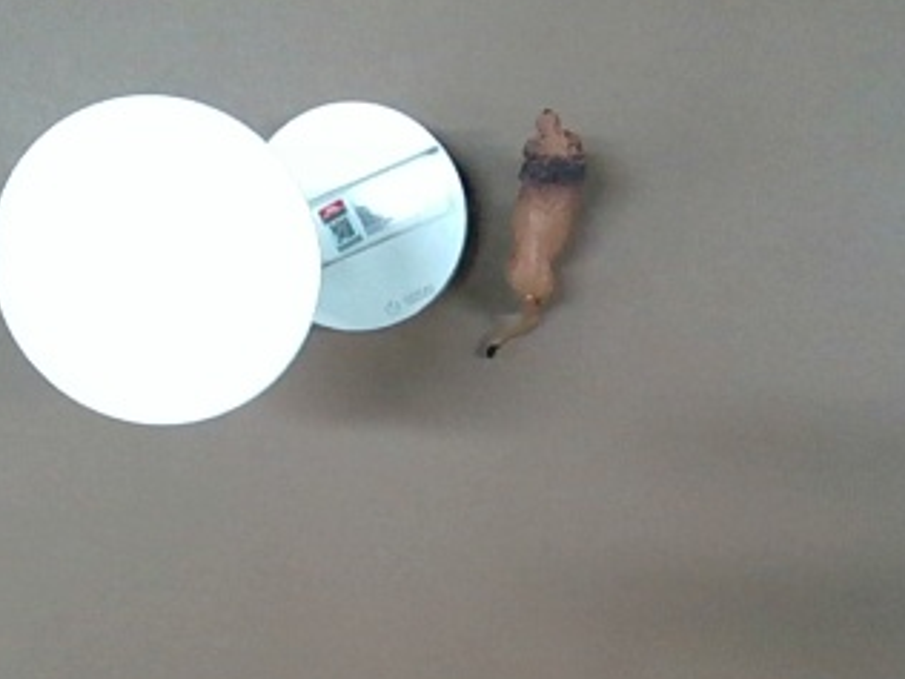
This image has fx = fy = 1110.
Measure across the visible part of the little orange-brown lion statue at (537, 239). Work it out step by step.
Physical span ≈ 11.7 cm
Edges: (516, 337), (563, 127)
Span in the image = √((563 - 516)² + (337 - 127)²) = 215 px
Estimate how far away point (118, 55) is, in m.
0.598
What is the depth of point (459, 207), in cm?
57.9
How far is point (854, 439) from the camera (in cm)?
62.6
